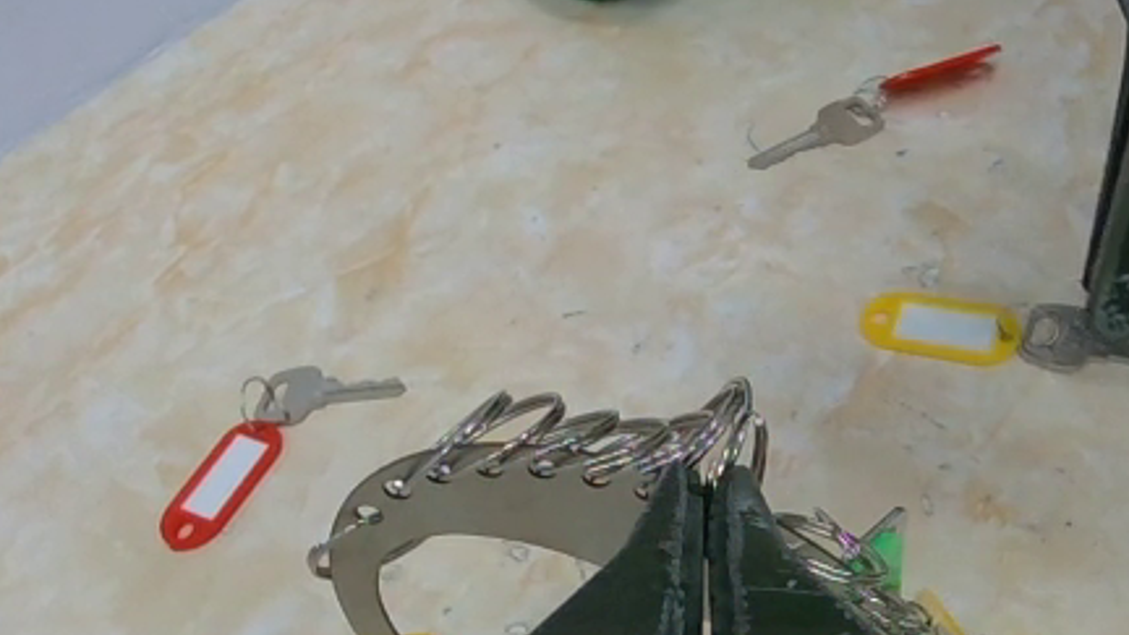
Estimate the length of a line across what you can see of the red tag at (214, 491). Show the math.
True span ≈ 4.8 cm
Opposite edges: (171, 548), (267, 424)
Span in pixels = √((267 - 171)² + (548 - 424)²) = 157 px
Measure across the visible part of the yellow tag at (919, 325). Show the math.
True span ≈ 4.8 cm
Opposite edges: (864, 317), (1019, 340)
Span in pixels = √((1019 - 864)² + (340 - 317)²) = 157 px
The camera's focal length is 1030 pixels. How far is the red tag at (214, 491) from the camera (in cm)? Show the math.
Depth = focal length × true span / span in pixels = 1030 × 4.8 / 157 = 31.5 cm
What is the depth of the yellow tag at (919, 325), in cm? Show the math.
Depth = focal length × true span / span in pixels = 1030 × 4.8 / 157 = 31.5 cm
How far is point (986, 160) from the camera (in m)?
0.359
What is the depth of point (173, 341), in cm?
38.0
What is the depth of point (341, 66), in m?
0.489
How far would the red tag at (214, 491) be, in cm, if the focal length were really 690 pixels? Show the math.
Depth = focal length × true span / span in pixels = 690 × 4.8 / 157 = 21.1 cm
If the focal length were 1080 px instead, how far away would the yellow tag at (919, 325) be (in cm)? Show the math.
Depth = focal length × true span / span in pixels = 1080 × 4.8 / 157 = 33.0 cm
